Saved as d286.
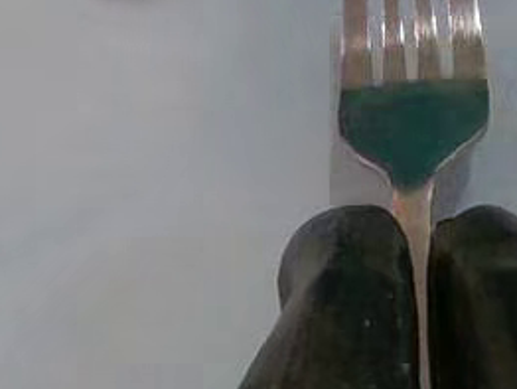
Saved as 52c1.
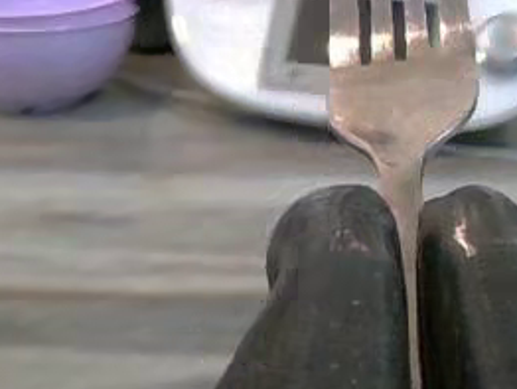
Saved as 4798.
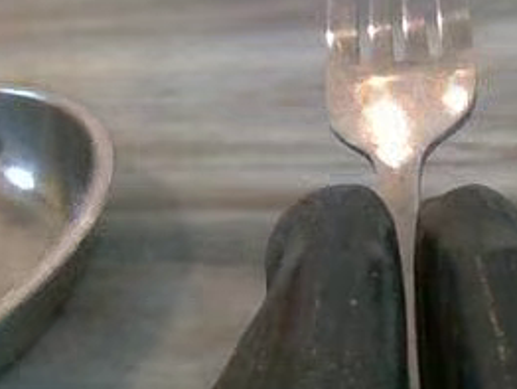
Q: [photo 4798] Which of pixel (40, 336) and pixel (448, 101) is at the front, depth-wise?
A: pixel (448, 101)
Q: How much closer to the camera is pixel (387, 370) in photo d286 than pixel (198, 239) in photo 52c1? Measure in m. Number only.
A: 0.323
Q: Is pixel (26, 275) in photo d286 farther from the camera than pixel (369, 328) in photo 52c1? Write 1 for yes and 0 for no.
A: 1
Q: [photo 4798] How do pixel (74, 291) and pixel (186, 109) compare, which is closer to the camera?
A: pixel (74, 291)
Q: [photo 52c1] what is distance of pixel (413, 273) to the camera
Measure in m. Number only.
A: 0.096
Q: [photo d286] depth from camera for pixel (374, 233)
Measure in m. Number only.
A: 0.090
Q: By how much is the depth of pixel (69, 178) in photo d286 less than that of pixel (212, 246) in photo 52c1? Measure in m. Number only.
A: 0.233
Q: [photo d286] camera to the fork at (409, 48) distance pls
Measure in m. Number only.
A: 0.136
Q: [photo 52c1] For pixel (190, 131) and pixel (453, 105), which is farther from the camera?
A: pixel (190, 131)
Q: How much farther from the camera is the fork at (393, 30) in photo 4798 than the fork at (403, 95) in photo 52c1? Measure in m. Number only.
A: 0.021
